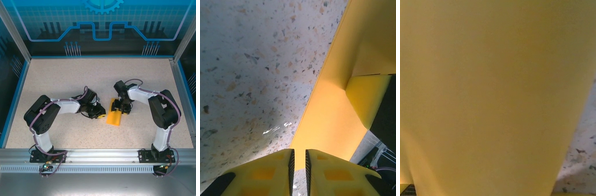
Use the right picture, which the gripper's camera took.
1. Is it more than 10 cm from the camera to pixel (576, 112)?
nope
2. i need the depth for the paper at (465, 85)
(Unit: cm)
6.6
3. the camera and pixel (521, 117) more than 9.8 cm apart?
nope
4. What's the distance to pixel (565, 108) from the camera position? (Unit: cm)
6.6
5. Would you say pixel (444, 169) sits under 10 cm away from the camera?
yep
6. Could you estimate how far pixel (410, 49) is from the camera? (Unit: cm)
6.4
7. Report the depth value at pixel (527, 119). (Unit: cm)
6.8
